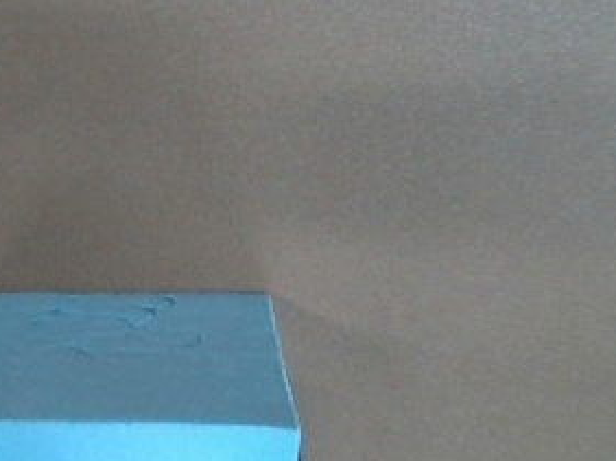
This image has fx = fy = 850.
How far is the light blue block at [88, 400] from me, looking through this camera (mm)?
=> Roughly 121 millimeters from the viewpoint.
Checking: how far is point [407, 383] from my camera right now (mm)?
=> The camera is 189 millimeters from point [407, 383].
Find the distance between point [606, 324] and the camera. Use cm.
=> Estimated at 19.1 centimeters.
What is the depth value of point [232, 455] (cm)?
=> 11.9 centimeters.
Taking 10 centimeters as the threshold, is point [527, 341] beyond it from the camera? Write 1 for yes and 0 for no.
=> 1
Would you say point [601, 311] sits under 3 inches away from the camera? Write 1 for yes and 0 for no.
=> 0
